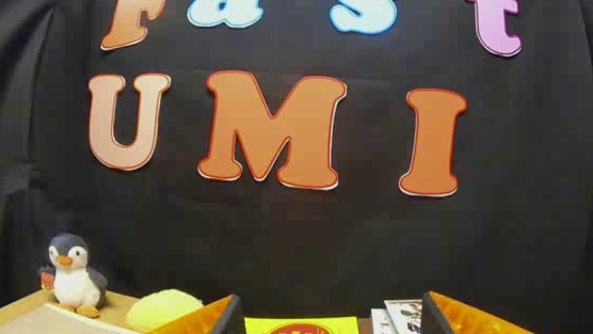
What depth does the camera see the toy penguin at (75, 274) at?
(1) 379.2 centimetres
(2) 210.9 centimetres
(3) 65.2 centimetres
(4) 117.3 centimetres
3
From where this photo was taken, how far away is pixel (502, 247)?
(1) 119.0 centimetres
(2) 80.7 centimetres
2
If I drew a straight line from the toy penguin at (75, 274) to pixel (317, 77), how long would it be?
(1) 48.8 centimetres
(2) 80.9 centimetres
2
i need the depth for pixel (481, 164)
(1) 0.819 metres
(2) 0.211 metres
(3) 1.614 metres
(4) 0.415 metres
1
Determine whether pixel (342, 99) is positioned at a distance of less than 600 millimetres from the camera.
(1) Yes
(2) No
2
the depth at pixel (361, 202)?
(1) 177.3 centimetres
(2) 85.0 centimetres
2
